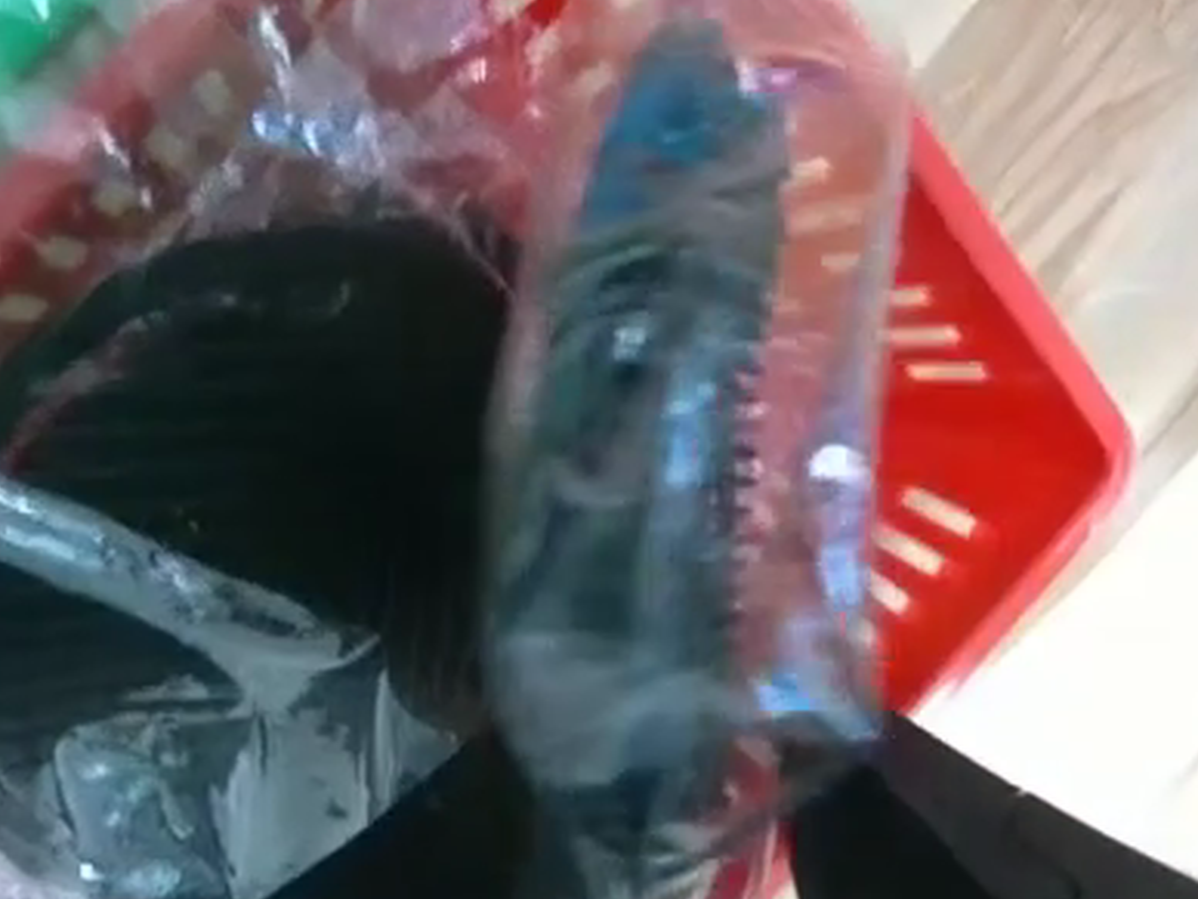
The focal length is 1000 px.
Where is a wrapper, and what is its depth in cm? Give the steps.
Position in the image: (683, 437)
Endpoints: (498, 491), (868, 512)
Size in the image = sqrt((868 - 498)^2 + (512 - 491)^2) = 371 px
Physical size ≈ 3.1 cm
Distance from the camera = focal length * physical size / size in the image = 1000 * 3.1 / 371 = 8.4 cm
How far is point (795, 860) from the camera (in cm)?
9.6
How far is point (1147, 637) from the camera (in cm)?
22.2
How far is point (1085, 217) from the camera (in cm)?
18.3
